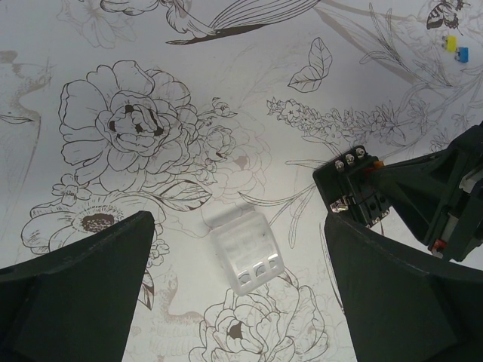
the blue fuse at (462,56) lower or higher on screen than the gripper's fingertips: Higher
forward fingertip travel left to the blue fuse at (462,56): 287mm
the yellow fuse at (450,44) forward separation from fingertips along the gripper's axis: 292mm
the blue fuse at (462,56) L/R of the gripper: Right
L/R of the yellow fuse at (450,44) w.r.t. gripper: Right
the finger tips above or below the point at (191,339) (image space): Above
